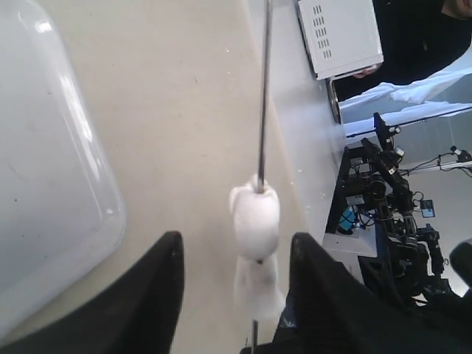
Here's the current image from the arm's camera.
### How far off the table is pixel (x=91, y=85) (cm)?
0.0 centimeters

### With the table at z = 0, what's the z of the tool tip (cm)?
16.0 centimeters

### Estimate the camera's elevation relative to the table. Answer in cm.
21.2 centimeters

